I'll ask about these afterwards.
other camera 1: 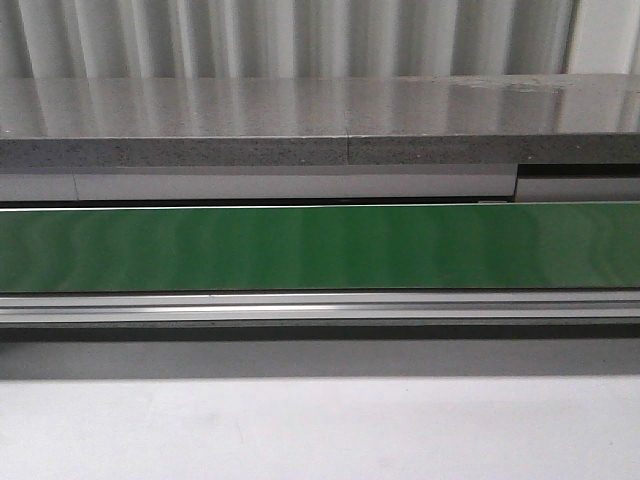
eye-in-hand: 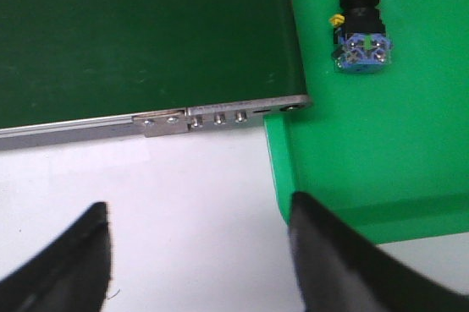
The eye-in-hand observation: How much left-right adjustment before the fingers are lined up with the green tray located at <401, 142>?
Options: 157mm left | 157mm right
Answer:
157mm right
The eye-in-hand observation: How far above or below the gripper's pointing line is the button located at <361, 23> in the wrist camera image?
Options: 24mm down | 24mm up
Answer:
24mm up
